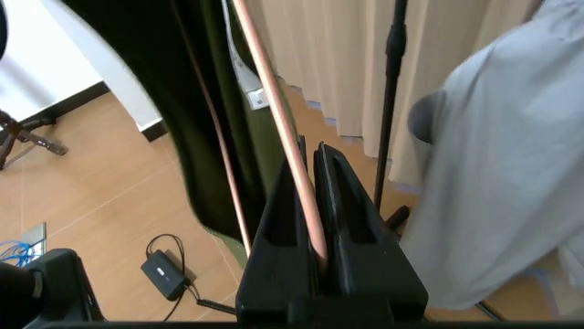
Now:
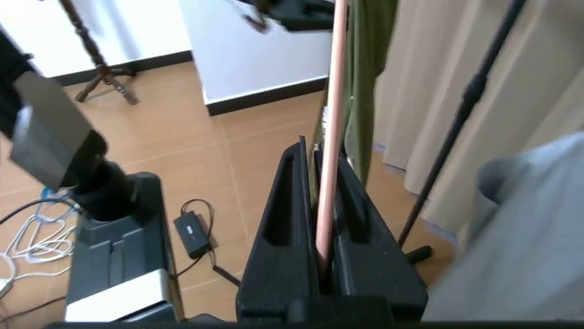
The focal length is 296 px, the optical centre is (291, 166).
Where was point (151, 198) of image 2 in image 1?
[63, 283]
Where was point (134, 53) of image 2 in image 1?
[46, 99]
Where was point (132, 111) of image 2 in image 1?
[64, 161]
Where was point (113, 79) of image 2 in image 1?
[29, 134]
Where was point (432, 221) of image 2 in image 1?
[399, 181]
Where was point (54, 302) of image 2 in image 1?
out of view
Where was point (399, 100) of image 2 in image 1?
[330, 71]
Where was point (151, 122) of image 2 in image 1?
[87, 168]
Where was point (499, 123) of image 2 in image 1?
[433, 67]
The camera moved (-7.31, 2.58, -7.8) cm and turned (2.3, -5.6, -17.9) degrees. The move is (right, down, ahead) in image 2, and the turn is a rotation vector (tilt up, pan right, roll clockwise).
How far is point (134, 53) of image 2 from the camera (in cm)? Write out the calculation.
Same point in image 1: (46, 99)
Lens distortion: too large to triangulate
Depth ≈ 228.6 cm
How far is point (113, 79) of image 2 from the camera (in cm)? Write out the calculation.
Same point in image 1: (29, 134)
Lens distortion: too large to triangulate
Depth ≈ 208.1 cm
